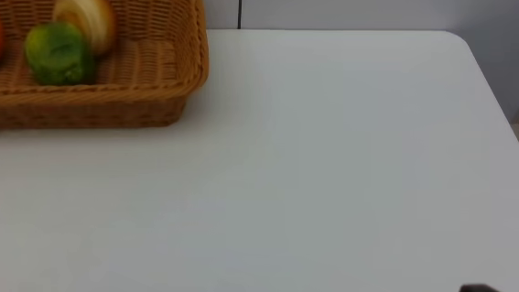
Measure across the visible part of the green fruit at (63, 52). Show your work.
Actual size ~ 6.0 cm
Opposite edges: (26, 57), (90, 50)
Size in pixels = sqrt((90 - 26)**2 + (57 - 50)**2) = 64 px
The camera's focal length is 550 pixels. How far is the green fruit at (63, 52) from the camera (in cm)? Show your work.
Depth = focal length * actual size / size in pixels = 550 * 6.0 / 64 = 51.6 cm
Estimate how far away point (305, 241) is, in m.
0.462
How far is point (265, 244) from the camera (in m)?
0.459
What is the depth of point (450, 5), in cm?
65.8
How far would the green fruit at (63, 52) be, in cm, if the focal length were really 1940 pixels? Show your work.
Depth = focal length * actual size / size in pixels = 1940 * 6.0 / 64 = 181.9 cm
